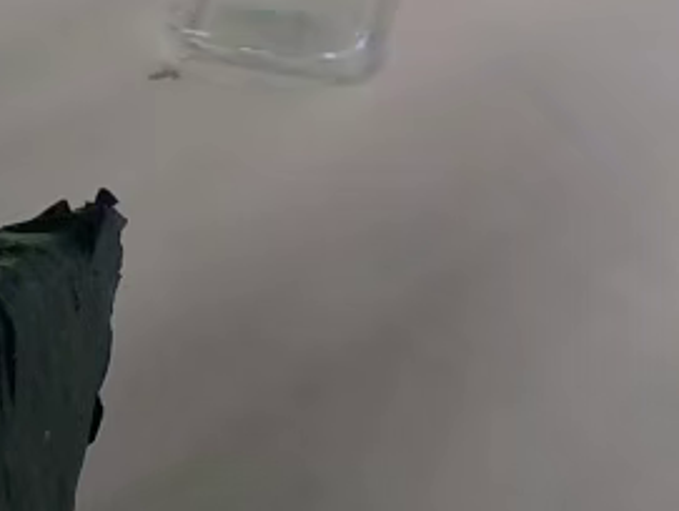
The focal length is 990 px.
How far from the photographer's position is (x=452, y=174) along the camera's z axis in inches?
9.30

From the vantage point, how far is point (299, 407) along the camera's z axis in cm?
19.8

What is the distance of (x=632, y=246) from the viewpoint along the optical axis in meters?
0.227

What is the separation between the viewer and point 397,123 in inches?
9.61

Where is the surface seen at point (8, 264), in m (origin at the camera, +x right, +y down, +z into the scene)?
(-0.026, 0.001, 0.080)

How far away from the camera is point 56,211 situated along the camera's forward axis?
101 millimetres

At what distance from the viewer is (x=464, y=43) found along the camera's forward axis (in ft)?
0.855

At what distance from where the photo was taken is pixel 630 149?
0.799 ft

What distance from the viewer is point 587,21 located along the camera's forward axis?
0.887 ft

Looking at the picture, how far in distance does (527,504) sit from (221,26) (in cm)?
14.4

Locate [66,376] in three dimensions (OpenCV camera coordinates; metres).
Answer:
(-0.023, 0.010, 0.086)

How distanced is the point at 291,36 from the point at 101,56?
0.163 ft

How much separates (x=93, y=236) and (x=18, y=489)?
0.028 m

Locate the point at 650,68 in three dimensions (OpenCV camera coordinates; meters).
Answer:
(0.084, -0.050, 0.262)

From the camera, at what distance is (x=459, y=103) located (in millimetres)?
248
